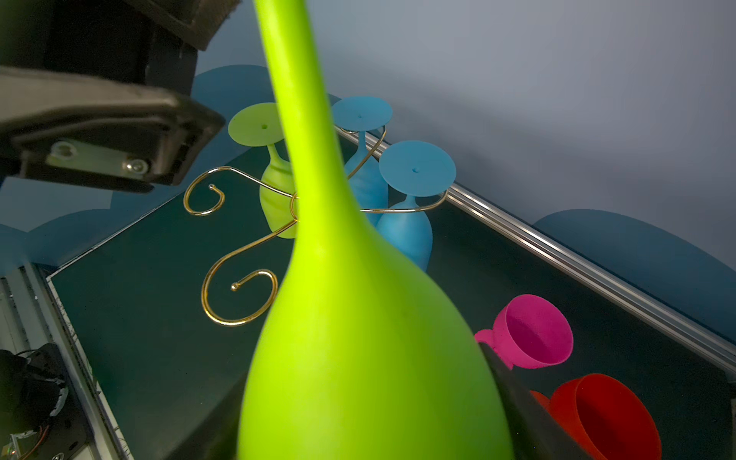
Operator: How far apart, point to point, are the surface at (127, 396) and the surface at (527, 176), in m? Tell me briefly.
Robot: They're about 0.797 m apart.
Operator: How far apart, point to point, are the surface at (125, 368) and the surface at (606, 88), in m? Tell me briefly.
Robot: They're about 0.867 m apart.
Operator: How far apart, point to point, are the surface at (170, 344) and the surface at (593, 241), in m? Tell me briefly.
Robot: They're about 0.816 m apart.
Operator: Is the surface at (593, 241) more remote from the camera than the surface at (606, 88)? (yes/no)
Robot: Yes.
